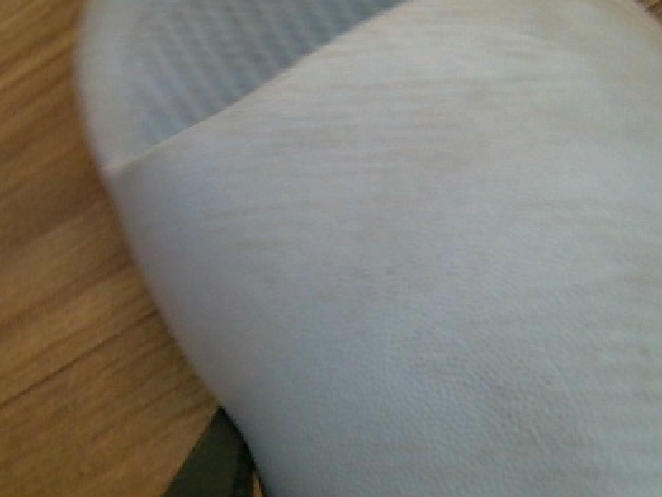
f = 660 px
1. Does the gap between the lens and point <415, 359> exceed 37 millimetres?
Yes
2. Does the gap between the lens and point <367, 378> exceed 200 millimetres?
No
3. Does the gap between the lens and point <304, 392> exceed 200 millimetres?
No
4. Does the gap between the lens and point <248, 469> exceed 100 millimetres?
No
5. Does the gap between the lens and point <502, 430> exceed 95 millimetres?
No
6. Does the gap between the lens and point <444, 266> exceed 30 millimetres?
Yes
